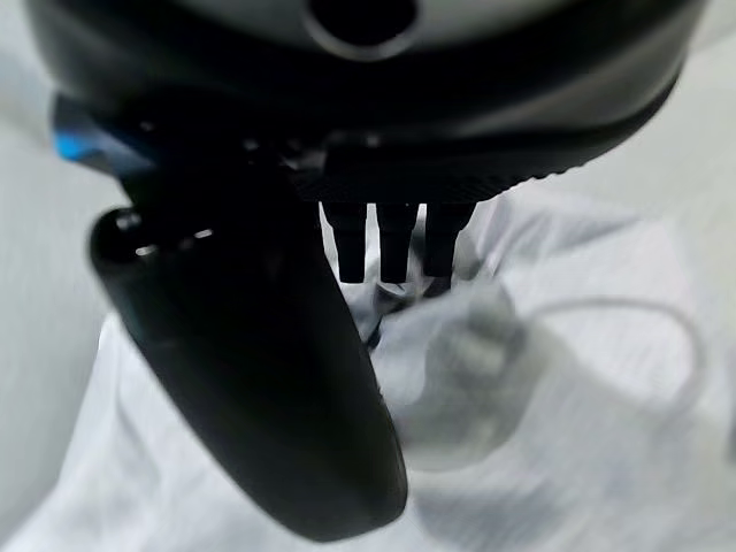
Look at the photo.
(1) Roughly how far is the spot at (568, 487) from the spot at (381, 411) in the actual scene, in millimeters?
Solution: 132 mm
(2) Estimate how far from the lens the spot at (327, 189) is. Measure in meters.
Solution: 0.068 m
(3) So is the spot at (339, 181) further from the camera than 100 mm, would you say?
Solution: No
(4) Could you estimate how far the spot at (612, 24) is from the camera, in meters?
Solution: 0.043 m
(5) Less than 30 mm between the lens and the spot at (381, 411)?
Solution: No
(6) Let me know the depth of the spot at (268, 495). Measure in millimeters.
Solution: 64 mm
